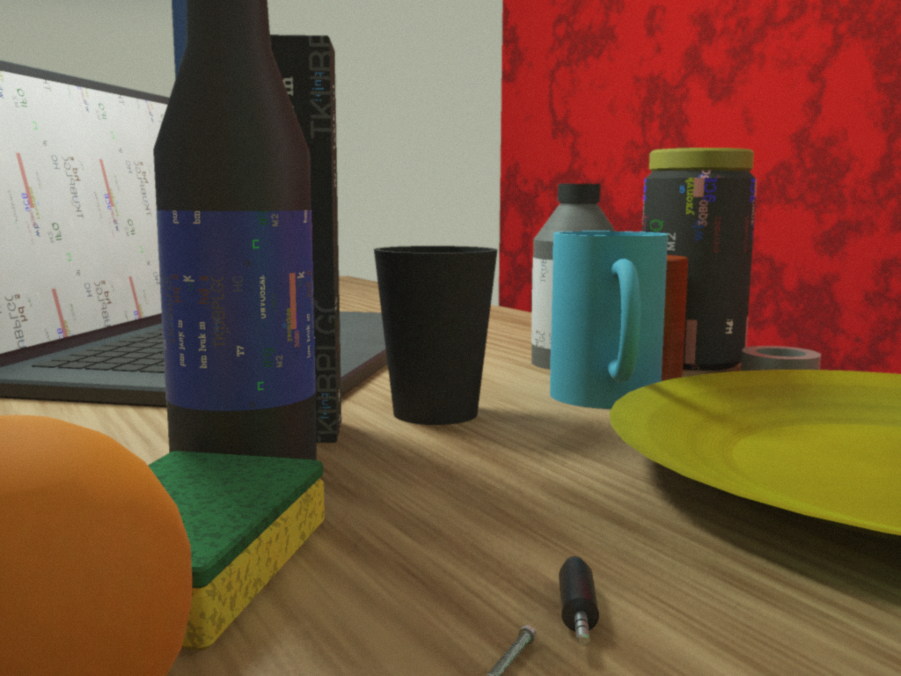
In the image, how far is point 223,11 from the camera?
0.311 metres

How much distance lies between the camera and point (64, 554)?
152 mm

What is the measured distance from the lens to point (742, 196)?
0.576 meters

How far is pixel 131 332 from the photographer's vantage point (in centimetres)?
67.9

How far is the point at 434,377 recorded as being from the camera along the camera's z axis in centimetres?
44.4

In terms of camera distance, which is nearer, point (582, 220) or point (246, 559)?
point (246, 559)

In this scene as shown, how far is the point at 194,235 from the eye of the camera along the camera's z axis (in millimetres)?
311

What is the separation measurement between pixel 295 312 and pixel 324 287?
0.253ft

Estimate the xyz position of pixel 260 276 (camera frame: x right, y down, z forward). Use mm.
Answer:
(-71, -23, 316)

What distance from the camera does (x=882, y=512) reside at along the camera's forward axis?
31.7 cm

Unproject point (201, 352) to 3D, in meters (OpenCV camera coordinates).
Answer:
(-0.094, 0.005, 0.318)

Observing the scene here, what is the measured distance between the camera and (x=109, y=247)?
2.205 feet

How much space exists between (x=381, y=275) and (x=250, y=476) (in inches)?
6.94

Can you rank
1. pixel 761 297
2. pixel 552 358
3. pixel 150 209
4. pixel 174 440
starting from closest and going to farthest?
1. pixel 174 440
2. pixel 552 358
3. pixel 150 209
4. pixel 761 297

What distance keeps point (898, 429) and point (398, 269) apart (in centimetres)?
26.9

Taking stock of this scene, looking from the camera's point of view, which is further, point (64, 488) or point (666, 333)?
point (666, 333)

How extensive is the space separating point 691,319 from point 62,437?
0.483 meters
